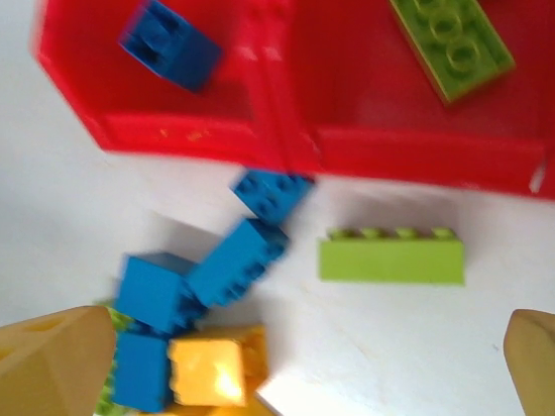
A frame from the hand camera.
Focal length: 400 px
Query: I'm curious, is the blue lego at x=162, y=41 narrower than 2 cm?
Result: No.
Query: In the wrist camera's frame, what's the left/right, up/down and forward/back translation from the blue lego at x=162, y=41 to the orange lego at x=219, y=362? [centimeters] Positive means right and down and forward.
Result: [3.4, 16.5, -1.7]
